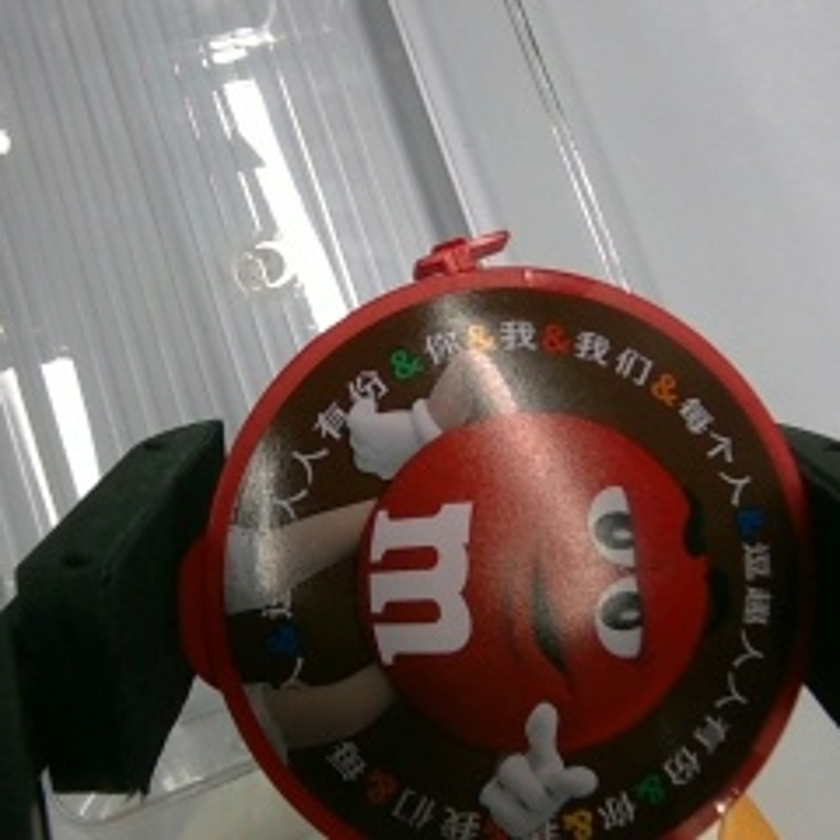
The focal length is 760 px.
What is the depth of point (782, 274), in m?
0.29
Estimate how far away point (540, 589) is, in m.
0.07
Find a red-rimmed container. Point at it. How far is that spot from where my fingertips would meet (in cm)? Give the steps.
Where the fingertips would meet: pixel (478, 463), depth ≈ 11.2 cm
Red-rimmed container: pixel (498, 568), depth ≈ 6.8 cm
Ahead = object depth − fingertip depth = 6.8 − 11.2 = -4.4 cm
Right of the fingertips ≈ -0.2 cm
Down from the fingertips ≈ 0.7 cm
Total distance = √(ahead² + right² + down²) = √((-4.4)² + (-0.2)² + 0.7²) = 4.5 cm
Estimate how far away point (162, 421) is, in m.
0.23
